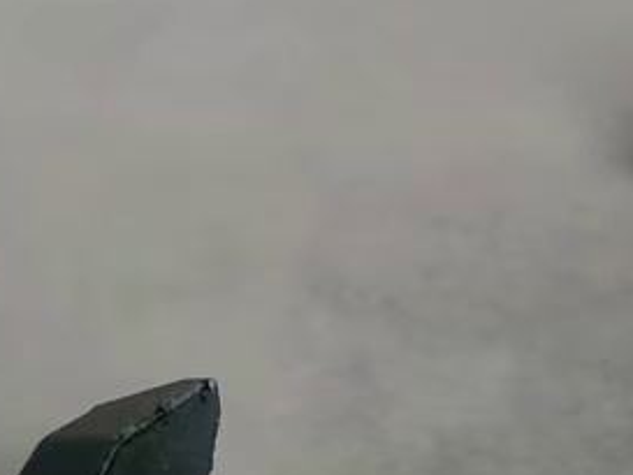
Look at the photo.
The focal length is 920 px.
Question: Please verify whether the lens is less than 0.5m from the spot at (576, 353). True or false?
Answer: True.

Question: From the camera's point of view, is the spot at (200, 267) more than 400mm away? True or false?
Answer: False.

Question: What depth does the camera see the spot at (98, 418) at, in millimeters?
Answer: 86mm.

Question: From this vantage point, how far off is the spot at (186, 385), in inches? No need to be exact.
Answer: 4in.

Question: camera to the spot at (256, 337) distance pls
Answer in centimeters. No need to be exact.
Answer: 18cm.

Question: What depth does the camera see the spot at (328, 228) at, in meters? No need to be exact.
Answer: 0.20m.

